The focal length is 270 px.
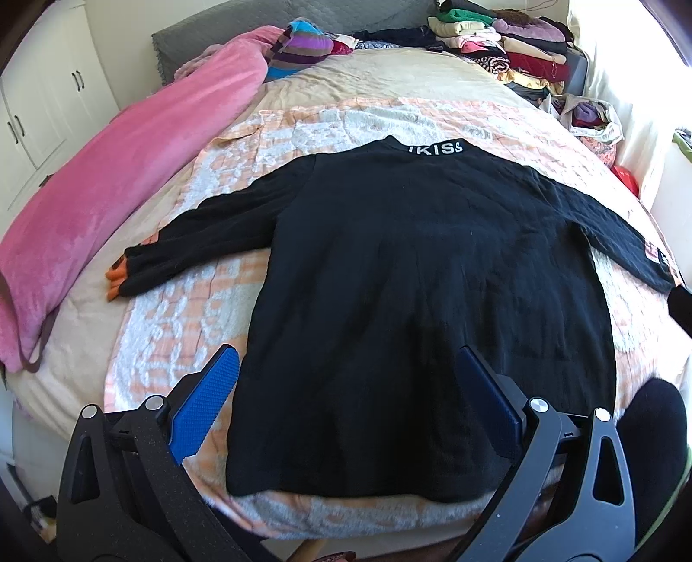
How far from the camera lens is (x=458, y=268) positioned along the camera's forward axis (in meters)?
0.248

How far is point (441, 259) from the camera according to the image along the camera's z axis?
0.255 metres

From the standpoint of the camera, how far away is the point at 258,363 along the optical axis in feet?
0.673

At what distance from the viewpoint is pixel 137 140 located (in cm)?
38.6

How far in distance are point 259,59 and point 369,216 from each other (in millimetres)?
898

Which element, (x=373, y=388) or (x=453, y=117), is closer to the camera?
(x=373, y=388)

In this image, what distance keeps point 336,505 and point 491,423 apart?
18.0 cm

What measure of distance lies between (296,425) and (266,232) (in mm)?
215

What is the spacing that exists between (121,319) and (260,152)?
0.377 metres

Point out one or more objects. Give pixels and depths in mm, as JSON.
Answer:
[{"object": "black long-sleeved sweater", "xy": [411, 268], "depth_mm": 250}, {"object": "pink duvet", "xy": [129, 164], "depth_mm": 379}, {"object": "orange-and-white blanket", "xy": [181, 320], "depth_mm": 259}]

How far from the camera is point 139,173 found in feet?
1.316

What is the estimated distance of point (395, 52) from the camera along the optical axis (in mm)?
1053

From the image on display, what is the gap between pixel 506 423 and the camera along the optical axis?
6.4cm

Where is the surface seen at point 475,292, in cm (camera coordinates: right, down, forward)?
(12.3, 1.5, 23.0)

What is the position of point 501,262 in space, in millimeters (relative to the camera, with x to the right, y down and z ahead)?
(166, -14, 249)

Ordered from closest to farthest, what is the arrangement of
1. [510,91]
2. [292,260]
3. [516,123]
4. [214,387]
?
1. [214,387]
2. [292,260]
3. [516,123]
4. [510,91]

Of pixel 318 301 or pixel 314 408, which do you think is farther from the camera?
pixel 318 301

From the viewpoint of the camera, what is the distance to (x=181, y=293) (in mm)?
281
